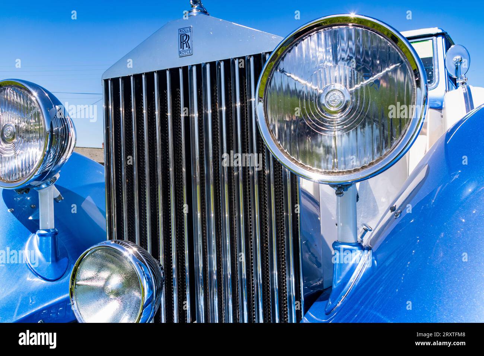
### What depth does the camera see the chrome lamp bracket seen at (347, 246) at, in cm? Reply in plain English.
Measured from the camera, the chrome lamp bracket seen at (347, 246) is 100.1 cm away.

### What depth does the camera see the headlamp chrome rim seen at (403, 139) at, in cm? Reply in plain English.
Measured from the camera, the headlamp chrome rim seen at (403, 139) is 92.1 cm away.

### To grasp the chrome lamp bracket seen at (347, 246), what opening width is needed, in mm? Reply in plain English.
The chrome lamp bracket seen at (347, 246) has a width of 66 mm.

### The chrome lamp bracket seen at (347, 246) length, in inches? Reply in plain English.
The length of the chrome lamp bracket seen at (347, 246) is about 8.9 in.

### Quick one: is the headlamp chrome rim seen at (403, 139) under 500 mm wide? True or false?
True

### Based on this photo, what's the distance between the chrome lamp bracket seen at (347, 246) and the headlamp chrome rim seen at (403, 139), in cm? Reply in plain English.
The real-world distance between the chrome lamp bracket seen at (347, 246) and the headlamp chrome rim seen at (403, 139) is approximately 20.9 cm.

